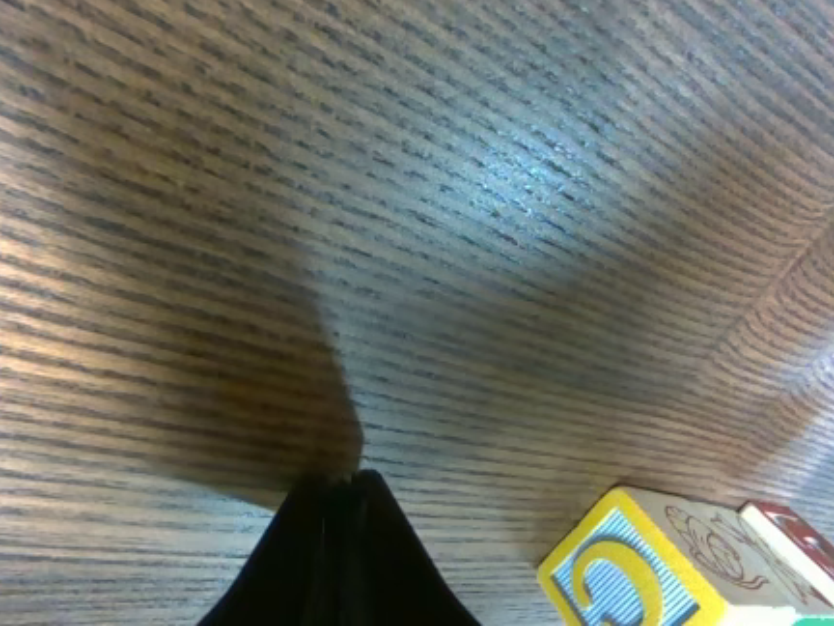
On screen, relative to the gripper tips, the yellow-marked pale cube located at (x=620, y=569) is lower.
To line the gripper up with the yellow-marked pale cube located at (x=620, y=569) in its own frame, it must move 3.2cm down.
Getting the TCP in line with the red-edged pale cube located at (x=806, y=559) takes 10.7cm to the right and 4.8cm down.
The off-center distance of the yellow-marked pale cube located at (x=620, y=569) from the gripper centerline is 5.5cm to the right.
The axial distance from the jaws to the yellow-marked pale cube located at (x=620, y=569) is 1.4cm.
